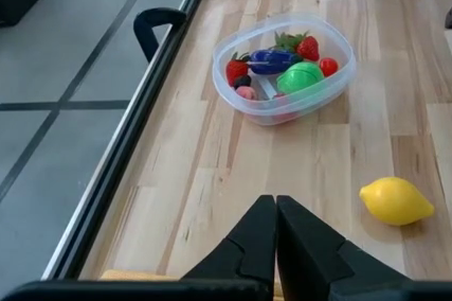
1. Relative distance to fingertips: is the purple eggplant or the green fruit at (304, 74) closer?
the green fruit
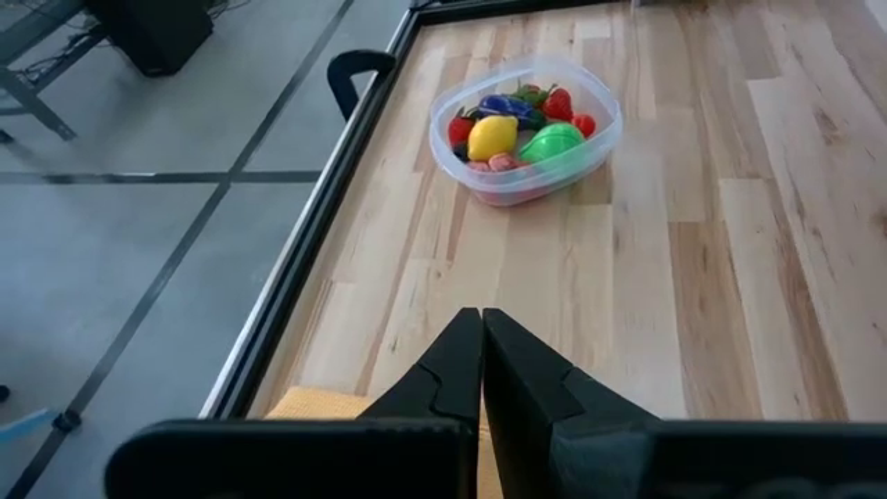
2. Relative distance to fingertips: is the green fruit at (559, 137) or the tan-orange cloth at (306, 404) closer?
the tan-orange cloth
